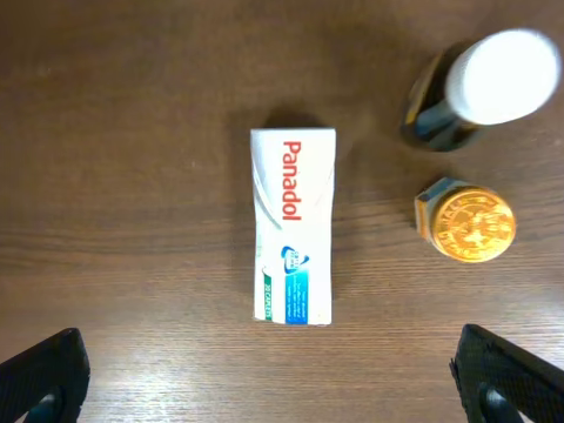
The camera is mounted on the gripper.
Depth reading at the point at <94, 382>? 30.8 centimetres
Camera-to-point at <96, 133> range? 27.3 centimetres
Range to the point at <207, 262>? 27.5 centimetres
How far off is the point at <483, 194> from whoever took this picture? 19.1 centimetres
